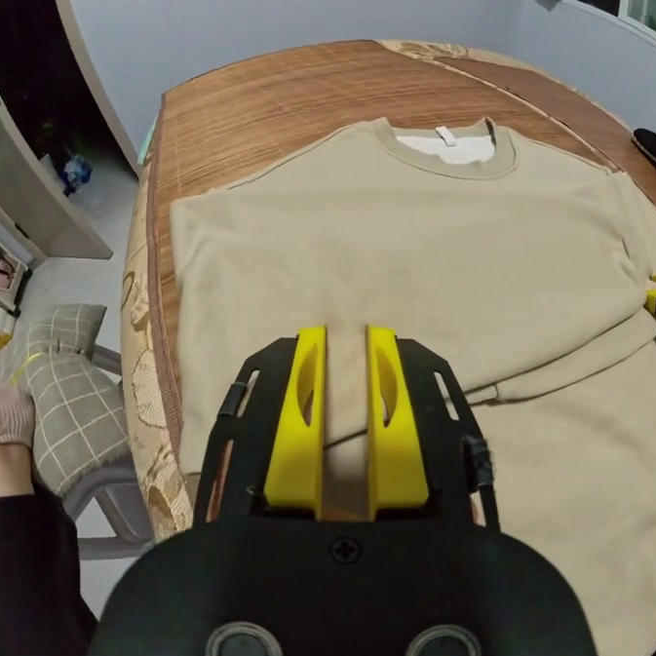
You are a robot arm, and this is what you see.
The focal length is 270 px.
closest to cam between the spot at [426, 98] and the spot at [129, 353]? -> The spot at [129, 353].
Is the spot at [154, 207] more remote from the camera than the spot at [338, 118]? -> No.
Is the spot at [458, 112] farther from the camera than the spot at [239, 176], or is it the other way around? -> The spot at [458, 112].
How far is the spot at [265, 146] from where the picture was taken? [cm] -> 33.2 centimetres.
